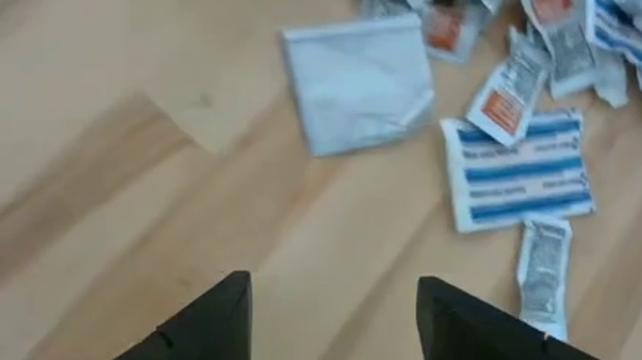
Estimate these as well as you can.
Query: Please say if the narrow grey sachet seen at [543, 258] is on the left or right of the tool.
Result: right
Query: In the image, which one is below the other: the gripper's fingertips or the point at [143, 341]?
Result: the point at [143, 341]
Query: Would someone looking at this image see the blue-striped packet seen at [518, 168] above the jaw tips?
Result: yes
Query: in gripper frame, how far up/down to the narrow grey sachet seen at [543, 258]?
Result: down 0.043 m
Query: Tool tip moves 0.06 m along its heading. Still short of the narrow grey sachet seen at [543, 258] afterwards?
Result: yes
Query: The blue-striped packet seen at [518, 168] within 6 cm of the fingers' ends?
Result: no
